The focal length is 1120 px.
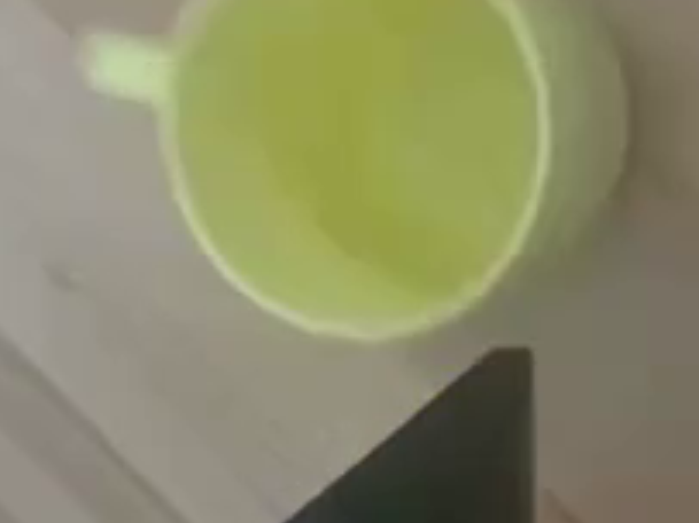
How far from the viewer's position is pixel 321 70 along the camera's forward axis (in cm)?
28.6

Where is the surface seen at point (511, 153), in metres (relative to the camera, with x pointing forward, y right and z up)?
(0.301, 0.044, 0.030)

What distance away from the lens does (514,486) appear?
0.282ft

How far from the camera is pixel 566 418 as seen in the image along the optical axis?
12.16 inches

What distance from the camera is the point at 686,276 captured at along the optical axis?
288 millimetres

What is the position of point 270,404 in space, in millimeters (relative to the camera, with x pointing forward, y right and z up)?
(352, -22, -43)

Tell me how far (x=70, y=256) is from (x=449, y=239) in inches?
5.13

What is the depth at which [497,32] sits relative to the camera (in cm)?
29.4

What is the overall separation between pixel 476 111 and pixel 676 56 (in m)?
0.057

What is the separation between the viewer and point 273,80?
268 mm

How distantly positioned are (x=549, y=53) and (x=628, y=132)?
0.250ft

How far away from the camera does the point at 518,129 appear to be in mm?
299

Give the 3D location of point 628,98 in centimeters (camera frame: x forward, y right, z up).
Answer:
(28.6, 7.4, 4.3)

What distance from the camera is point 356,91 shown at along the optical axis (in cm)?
30.3

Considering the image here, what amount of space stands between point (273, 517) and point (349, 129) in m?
0.128

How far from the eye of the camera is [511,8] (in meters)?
0.215
